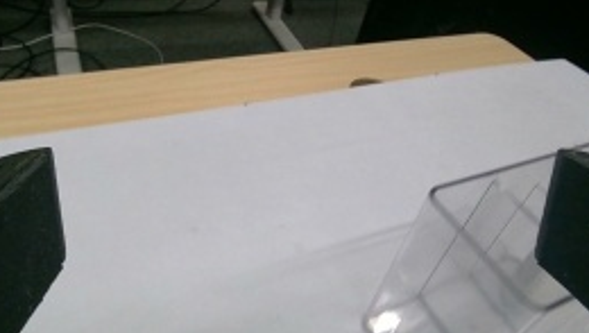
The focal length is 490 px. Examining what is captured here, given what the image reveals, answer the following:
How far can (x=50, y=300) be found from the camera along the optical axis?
0.246 metres

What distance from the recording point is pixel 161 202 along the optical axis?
0.308m

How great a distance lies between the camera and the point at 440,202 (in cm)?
21.1

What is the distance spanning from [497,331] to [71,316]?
0.647 feet

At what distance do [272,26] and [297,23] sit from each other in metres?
0.131

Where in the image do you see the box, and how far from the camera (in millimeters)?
(467, 306), 198 millimeters

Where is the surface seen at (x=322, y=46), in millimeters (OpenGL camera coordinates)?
(101, 437, -1787)

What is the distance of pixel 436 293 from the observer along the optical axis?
0.694 feet

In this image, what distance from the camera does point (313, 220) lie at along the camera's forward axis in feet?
1.053

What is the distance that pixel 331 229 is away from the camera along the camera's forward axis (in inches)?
12.54

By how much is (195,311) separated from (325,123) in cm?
19.3

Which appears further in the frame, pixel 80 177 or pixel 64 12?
pixel 64 12

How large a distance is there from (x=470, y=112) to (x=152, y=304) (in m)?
0.322

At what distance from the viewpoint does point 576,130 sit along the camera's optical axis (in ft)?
1.504

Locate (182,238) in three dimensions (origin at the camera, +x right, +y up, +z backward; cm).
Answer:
(-6.7, -4.3, -29.1)

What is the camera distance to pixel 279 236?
0.306m

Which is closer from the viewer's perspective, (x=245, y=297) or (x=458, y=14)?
(x=245, y=297)

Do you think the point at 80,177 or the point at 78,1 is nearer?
the point at 80,177
